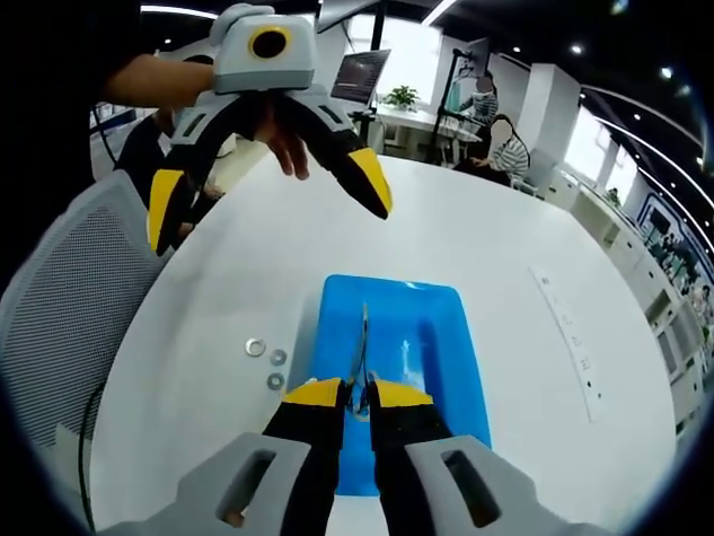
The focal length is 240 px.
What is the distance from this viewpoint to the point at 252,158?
102.86 inches

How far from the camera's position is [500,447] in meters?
0.14

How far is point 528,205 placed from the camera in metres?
0.60

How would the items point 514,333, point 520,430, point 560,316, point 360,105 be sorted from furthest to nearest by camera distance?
1. point 360,105
2. point 560,316
3. point 514,333
4. point 520,430

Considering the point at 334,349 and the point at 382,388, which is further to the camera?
the point at 334,349

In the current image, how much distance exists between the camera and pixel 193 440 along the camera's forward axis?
120 mm

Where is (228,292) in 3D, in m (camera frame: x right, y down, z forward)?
(-0.144, 0.027, 0.238)

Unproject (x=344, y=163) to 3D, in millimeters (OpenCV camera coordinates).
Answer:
(-8, -67, 141)

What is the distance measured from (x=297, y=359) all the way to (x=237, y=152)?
3544mm

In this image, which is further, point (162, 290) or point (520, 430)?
point (162, 290)

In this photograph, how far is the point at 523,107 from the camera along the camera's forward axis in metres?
2.49

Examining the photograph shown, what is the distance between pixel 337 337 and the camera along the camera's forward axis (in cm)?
21.6

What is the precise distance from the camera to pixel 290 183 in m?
0.45

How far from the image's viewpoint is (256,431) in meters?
0.14

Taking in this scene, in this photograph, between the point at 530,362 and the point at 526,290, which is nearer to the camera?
the point at 530,362

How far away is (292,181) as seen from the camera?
45.9cm

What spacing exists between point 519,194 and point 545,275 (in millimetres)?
476

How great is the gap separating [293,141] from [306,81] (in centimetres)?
6.2

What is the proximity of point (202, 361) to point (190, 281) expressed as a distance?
0.11 m

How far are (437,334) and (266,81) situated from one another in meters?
0.27

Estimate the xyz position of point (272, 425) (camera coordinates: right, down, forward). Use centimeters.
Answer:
(-2.7, 5.0, 6.1)

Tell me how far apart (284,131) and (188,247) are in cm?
22.5

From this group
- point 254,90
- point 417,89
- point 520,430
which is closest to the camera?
point 254,90
